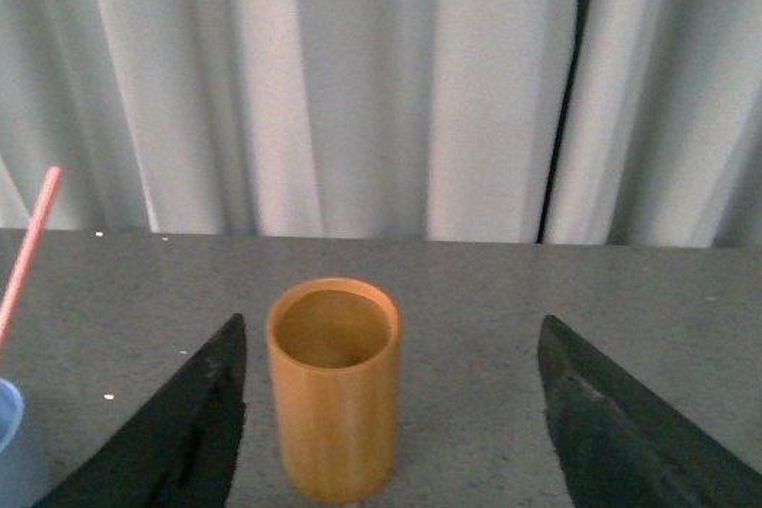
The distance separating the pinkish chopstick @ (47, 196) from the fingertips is 0.299 m.
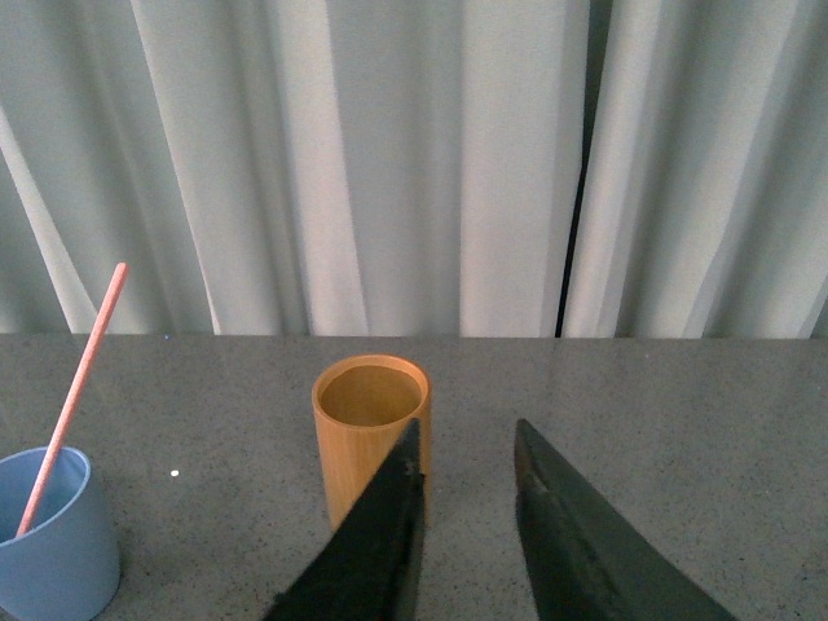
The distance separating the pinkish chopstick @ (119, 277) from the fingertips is 0.278 m.
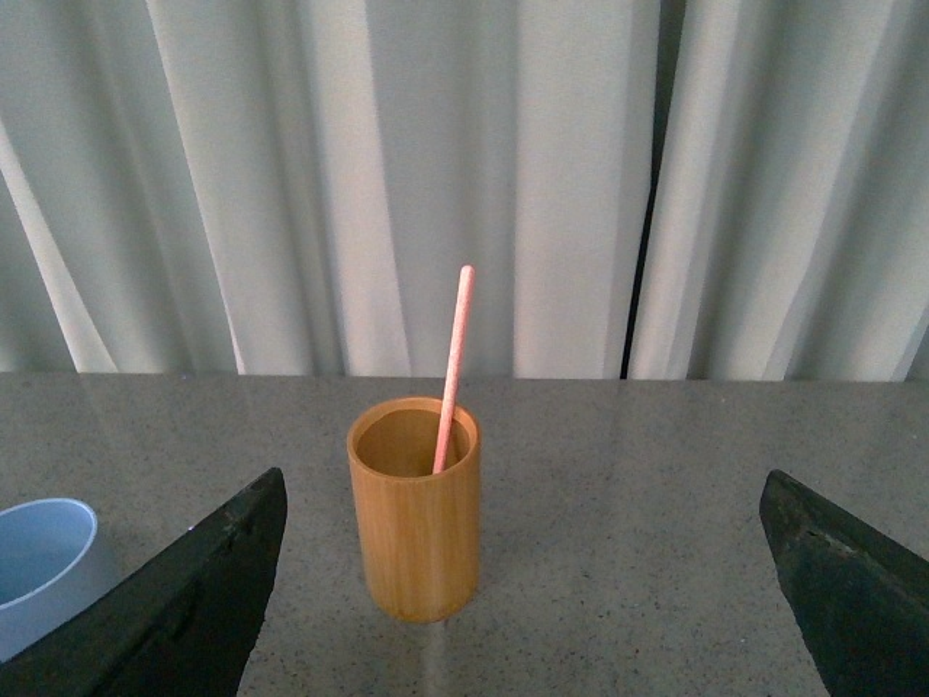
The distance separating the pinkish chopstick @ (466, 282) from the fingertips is 0.272 m.
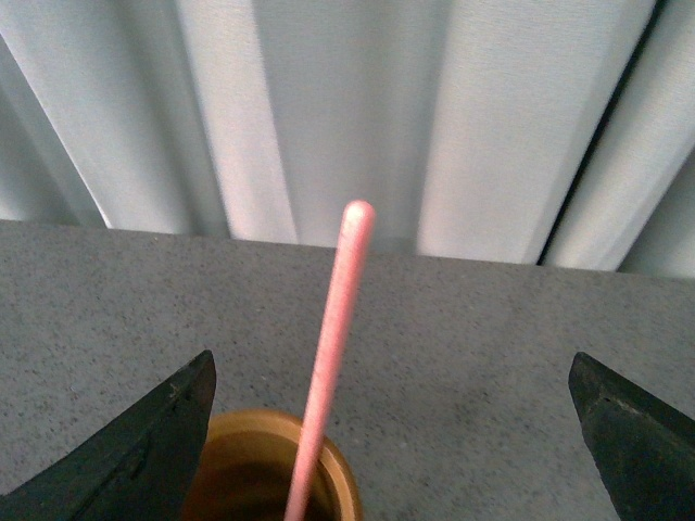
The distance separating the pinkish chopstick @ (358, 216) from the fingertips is 0.039 m.
